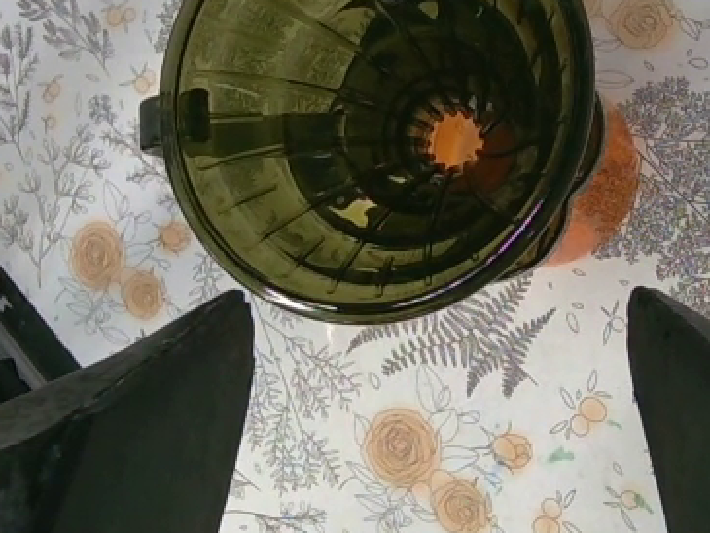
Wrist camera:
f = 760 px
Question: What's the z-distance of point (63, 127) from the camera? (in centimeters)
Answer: The depth is 48.1 cm.

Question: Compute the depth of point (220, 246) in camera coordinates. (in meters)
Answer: Roughly 0.186 m.

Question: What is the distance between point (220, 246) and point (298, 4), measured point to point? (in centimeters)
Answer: It comes to 6.8 cm.

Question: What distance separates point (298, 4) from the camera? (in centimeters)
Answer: 20.1 cm from the camera.

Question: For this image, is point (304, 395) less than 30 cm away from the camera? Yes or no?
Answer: No.

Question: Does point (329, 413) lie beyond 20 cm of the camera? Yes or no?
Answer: Yes.

